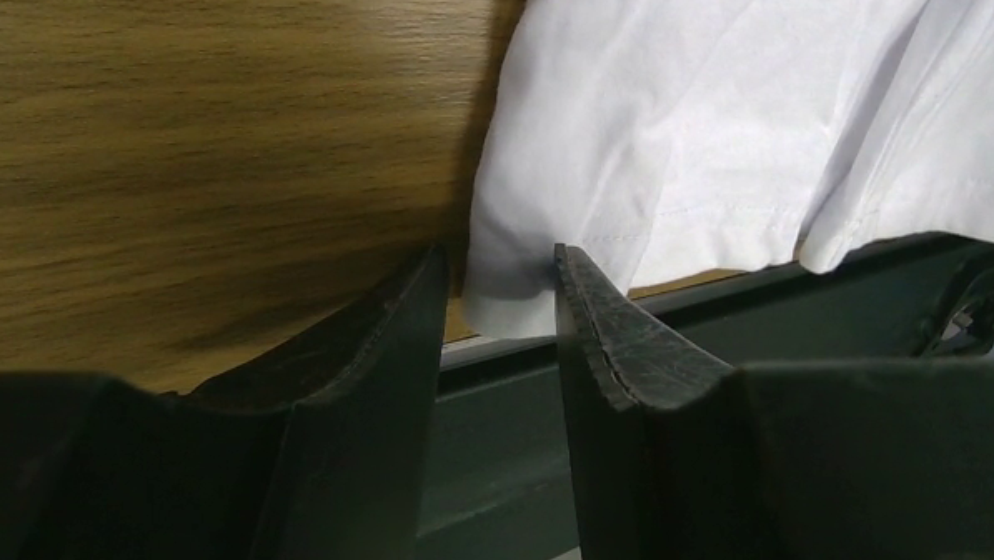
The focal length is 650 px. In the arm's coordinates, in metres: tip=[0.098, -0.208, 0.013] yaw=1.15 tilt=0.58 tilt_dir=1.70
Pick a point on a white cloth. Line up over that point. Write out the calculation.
White cloth: pixel (731, 75)
Spot straight below the gripper: (498, 257)
Gap right in the image ~ 0.064 m
Gap up in the image ~ 0.031 m
Image right, in the arm's axes = (cos(yaw), sin(yaw)) = (cos(1.15), sin(1.15)) = (0.408, 0.913)
Image up, in the arm's axes = (-sin(yaw), cos(yaw)) = (-0.913, 0.408)
Move = gap right * image right + gap up * image up = 0.064 * (0.408, 0.913) + 0.031 * (-0.913, 0.408) = (-0.002, 0.071) m
Goal = tip + move = (0.098, -0.208) + (-0.002, 0.071) = (0.096, -0.137) m
Distance to move = sqrt((-0.002)**2 + 0.071**2) = 0.071 m
Lined up before moving (within 0.02 m)? 0.071 >= 0.02, so no
